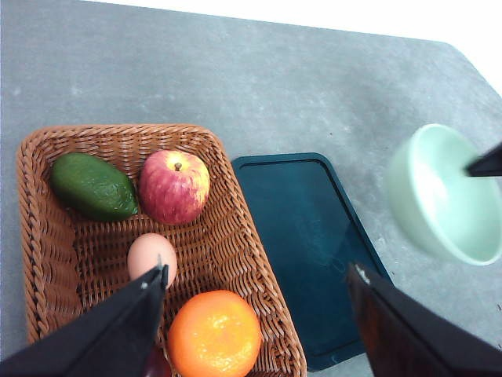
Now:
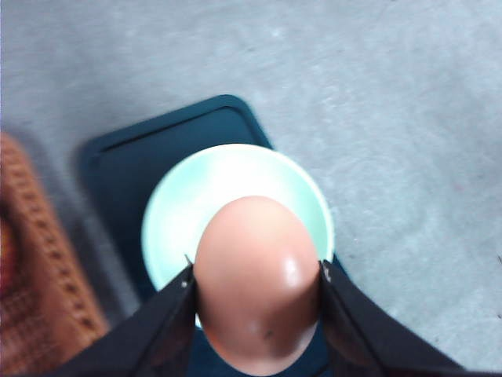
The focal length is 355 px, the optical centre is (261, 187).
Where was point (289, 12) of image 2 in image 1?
[355, 119]
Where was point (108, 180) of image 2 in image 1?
[245, 182]
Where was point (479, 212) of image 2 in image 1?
[482, 270]
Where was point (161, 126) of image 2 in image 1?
[277, 160]
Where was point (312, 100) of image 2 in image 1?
[368, 171]
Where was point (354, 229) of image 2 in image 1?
[395, 256]
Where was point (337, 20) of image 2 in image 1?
[385, 130]
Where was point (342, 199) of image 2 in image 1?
[387, 235]
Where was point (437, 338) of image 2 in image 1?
hidden
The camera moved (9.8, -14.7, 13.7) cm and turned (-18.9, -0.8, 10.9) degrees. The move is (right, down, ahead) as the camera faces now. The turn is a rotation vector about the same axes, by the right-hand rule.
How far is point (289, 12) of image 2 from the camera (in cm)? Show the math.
Match in image 1: (355, 119)
Lens distortion: small
Corrected for the turn = (355, 119) rotated by (18.9, 0.8, -10.9) degrees = (345, -37)
Disparity in x = 345 - 289 = 56 px
Pixels from centre = 345 - 261 = 84 px
Depth = (focal length · move right - pixels from centre · move ahead) / disparity = (355 · 9.8 - 84 · 13.7) / 56 = (3479 - 1150.8) / 56 = 2328.2 / 56 = 41.6 cm
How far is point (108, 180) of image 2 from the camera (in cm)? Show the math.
Match in image 1: (245, 182)
Lens distortion: small
Corrected for the turn = (245, 182) rotated by (18.9, 0.8, -10.9) degrees = (237, 64)
Disparity in x = 237 - 108 = 129 px
Pixels from centre = 237 - 261 = -24 px
Depth = (focal length · move right - pixels from centre · move ahead) / disparity = (355 · 9.8 - (-24) · 13.7) / 129 = (3479 - (-328.8)) / 129 = 3807.8 / 129 = 29.5 cm
